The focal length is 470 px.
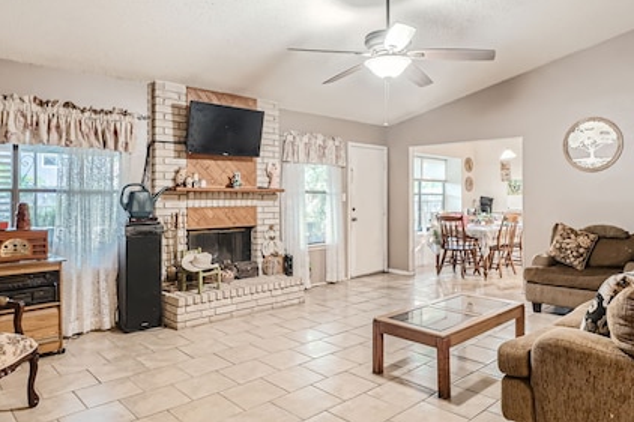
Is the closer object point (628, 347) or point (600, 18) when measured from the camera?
point (628, 347)

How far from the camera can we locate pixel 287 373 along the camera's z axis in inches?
136

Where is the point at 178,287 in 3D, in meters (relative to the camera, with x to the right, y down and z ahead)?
(-1.42, 0.78, 4.97)

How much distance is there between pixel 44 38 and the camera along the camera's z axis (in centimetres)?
382

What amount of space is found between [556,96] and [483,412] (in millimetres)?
4180

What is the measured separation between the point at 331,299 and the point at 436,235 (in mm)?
2547

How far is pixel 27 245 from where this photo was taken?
390 cm

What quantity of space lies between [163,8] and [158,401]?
2824 millimetres

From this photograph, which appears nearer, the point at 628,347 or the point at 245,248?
the point at 628,347

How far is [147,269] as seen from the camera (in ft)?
15.1

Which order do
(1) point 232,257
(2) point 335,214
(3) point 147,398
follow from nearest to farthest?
(3) point 147,398, (1) point 232,257, (2) point 335,214

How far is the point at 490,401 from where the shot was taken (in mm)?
2917

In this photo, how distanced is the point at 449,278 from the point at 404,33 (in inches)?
187

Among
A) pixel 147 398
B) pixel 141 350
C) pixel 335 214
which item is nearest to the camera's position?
pixel 147 398

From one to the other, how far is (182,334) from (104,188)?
62.0 inches

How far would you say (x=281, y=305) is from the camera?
17.7 feet

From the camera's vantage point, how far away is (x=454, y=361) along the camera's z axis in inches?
143

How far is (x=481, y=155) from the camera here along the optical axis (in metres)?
10.1

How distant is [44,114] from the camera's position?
418 centimetres

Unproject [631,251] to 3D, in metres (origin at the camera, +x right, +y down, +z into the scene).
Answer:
(3.30, 0.42, 4.74)

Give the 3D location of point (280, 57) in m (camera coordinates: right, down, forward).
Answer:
(-0.37, -1.55, 4.70)

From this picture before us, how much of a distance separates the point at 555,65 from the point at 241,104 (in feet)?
12.6

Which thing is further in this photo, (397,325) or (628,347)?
(397,325)
